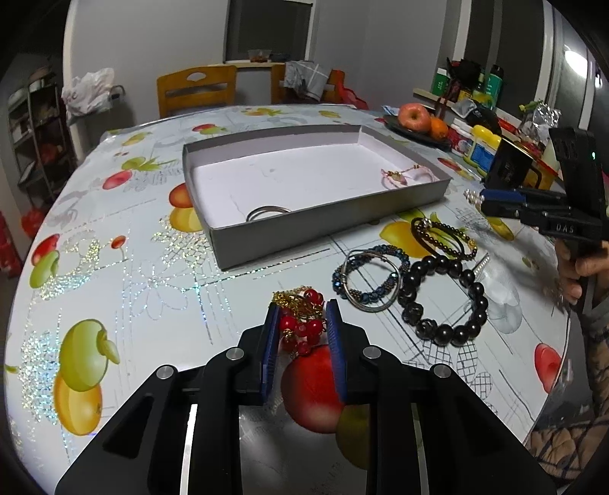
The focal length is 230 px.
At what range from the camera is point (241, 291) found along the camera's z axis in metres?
0.152

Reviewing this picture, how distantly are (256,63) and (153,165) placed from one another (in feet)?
3.844

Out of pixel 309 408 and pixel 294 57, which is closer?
pixel 309 408

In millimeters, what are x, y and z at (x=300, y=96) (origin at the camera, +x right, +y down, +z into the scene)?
(-25, -846, 1077)

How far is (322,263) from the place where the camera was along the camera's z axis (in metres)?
0.179

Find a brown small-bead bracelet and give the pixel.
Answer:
(443, 238)

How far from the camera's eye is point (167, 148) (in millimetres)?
327

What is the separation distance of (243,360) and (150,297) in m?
0.108

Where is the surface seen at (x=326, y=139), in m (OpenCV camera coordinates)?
(0.035, -0.183, 0.351)

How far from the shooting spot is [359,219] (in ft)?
0.685

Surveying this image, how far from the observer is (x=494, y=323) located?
0.478 ft

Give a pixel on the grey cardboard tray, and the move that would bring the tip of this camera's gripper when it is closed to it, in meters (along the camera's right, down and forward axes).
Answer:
(324, 213), offset (0.015, -0.064, 0.045)

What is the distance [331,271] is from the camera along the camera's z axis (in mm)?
174

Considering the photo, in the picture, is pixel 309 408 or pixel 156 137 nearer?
pixel 309 408

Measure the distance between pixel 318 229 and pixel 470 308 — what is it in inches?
5.80

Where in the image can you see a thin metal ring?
(371,280)

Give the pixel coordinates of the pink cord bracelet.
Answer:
[400,176]

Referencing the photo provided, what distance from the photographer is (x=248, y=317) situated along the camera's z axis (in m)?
0.139

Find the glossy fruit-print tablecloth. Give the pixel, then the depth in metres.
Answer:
(114, 267), 0.149 metres

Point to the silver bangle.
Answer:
[268, 209]

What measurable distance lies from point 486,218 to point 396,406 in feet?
1.123

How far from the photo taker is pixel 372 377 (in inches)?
2.74

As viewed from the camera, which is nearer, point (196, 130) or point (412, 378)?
point (412, 378)
